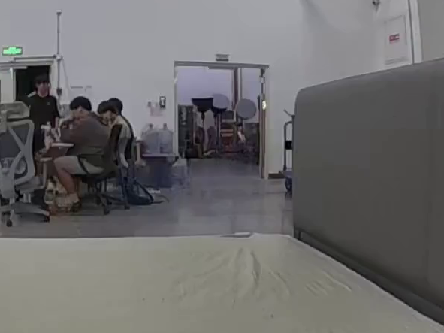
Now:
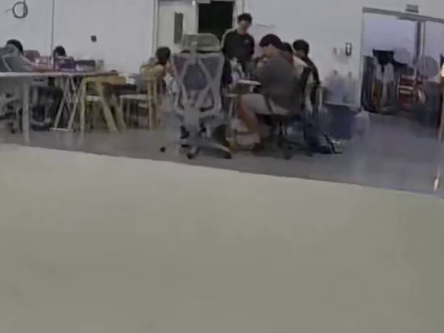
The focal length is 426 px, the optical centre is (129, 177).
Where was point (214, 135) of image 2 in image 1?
[33, 200]
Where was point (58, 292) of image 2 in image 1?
out of view
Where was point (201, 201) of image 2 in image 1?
out of view
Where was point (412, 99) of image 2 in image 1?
[233, 141]
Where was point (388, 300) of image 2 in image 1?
out of view
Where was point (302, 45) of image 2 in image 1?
[115, 103]
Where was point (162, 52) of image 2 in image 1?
out of view
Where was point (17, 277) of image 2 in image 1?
out of view
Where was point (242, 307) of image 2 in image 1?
out of view
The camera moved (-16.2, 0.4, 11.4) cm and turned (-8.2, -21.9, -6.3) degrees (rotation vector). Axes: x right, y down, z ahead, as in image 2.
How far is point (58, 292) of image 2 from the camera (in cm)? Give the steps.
In image 1: out of view, so can't triangulate
Estimated depth ≈ 60.2 cm
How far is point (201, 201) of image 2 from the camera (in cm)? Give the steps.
In image 1: out of view, so can't triangulate
Estimated depth ≈ 105.8 cm
